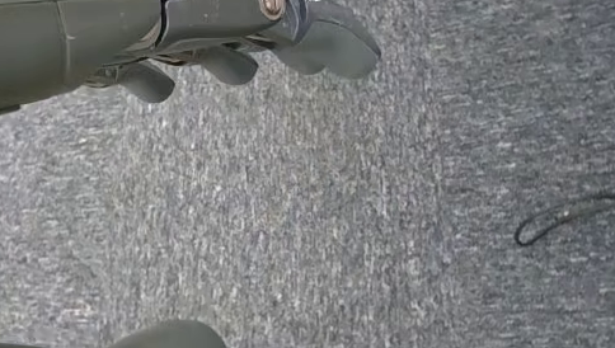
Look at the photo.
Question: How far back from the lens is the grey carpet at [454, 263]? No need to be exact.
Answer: 0.64 meters

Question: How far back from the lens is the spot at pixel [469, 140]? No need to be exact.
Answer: 0.68 meters

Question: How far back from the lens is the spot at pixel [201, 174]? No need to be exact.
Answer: 0.76 meters

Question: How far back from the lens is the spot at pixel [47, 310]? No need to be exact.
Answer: 0.75 meters

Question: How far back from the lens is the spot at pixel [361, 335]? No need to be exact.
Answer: 0.64 meters

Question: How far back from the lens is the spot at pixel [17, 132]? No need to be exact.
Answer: 0.87 meters

